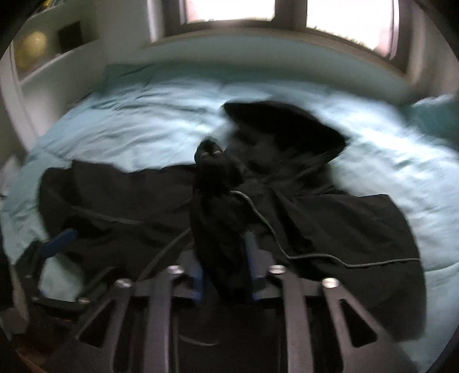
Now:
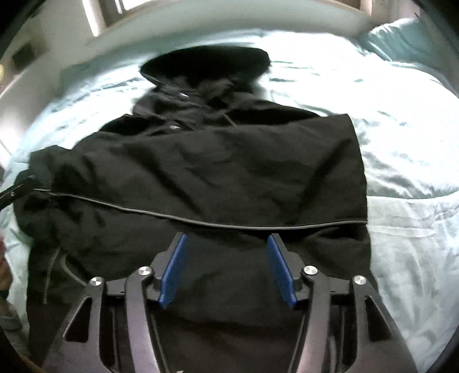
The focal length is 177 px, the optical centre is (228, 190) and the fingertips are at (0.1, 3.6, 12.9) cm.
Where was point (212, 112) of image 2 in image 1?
[305, 188]
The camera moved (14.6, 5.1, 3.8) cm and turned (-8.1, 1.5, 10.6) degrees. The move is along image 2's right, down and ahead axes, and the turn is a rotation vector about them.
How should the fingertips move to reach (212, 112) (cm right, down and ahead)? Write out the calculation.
Match in image 1: (305, 188)
Lens distortion: too large to triangulate
Estimated depth: about 24.9 cm
Right of the camera: about -2.4 cm
Down from the camera: about -11.9 cm
Offset = (right, down, depth) - fingertips = (-2.4, -11.9, 24.9) - (0.1, 3.6, 12.9) = (-2.5, -15.5, 12.0) cm
Between the fingers? no
